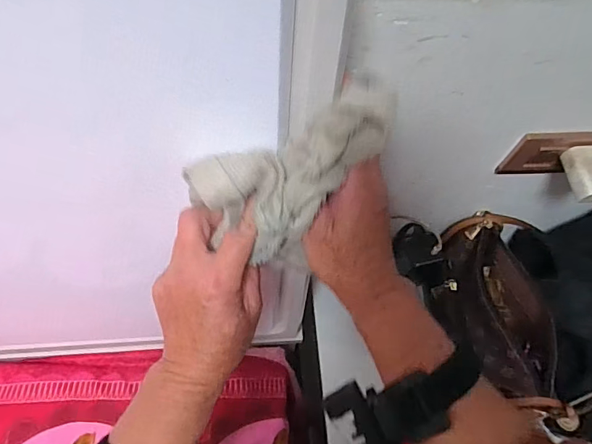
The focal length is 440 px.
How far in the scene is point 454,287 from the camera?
657 millimetres

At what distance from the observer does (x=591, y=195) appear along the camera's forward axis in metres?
0.484

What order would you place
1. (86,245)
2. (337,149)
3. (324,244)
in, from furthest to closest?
1. (86,245)
2. (324,244)
3. (337,149)

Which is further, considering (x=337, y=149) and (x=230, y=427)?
(x=230, y=427)

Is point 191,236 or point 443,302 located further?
point 443,302

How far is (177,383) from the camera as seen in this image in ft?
1.052

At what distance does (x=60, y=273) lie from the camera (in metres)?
0.779

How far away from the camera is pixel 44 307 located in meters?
0.752

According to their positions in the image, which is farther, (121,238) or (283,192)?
(121,238)

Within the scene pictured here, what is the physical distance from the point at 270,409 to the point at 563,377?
431 mm

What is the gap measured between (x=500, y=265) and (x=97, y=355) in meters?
0.595

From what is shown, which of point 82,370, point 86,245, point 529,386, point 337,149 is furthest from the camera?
point 86,245

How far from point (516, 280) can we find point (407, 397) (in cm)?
39.7

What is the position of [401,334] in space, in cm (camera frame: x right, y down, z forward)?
(6.9, 7.4, 30.1)

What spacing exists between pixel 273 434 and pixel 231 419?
6.2cm

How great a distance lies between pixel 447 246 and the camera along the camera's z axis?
681 mm

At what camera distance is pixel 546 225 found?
73.0 centimetres

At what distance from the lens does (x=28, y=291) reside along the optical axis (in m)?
0.750

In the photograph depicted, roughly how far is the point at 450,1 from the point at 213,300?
28.3 centimetres

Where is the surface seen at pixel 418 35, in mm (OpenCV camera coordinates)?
(98, -150, 354)

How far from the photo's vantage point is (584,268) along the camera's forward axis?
69.1 centimetres

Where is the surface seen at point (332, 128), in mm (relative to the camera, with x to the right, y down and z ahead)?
(22, -59, 275)

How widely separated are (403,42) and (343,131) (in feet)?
0.438
